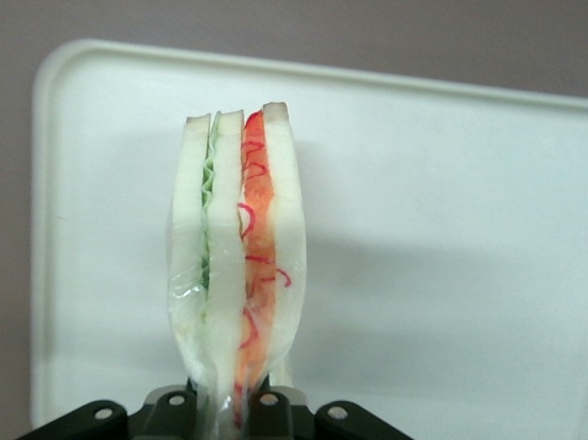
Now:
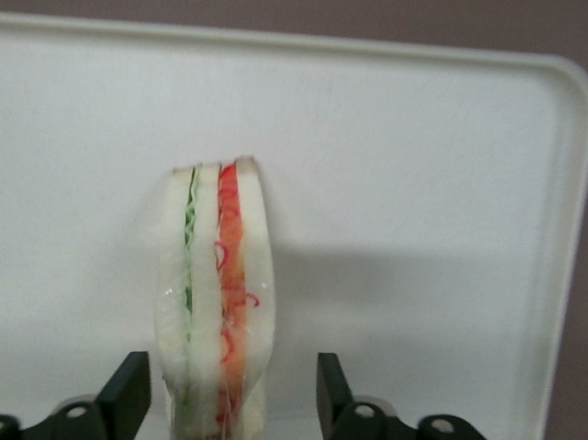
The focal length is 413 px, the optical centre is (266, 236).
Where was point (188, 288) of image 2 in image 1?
moved
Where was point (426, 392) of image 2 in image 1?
[499, 406]
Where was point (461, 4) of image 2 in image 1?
[572, 54]
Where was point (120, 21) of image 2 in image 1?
[257, 57]
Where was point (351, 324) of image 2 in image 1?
[438, 340]
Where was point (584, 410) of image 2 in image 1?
out of view
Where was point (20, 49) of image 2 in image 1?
[167, 78]
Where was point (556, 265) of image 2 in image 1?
out of view
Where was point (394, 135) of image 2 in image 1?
[495, 172]
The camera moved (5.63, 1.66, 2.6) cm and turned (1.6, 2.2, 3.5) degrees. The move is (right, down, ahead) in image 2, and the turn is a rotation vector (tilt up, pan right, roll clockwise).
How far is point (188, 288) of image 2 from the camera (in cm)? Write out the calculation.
In image 1: it moved, so can't triangulate
Depth by eye ~ 16.5 cm
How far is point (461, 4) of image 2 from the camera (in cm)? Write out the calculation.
In image 1: (572, 54)
Lens distortion: small
Without the rotation = (572, 54) rotated by (-1.6, -2.2, -3.5) degrees = (534, 55)
Parallax in x = 534 - 461 = 73 px
Pixels from centre = 534 - 266 = 268 px
Depth = (focal length * move right - pixels from centre * move ahead) / parallax = (413 * 5.63 - 268 * 2.6) / 73 = (2325.19 - 696.8) / 73 = 1628.39 / 73 = 22.3 cm
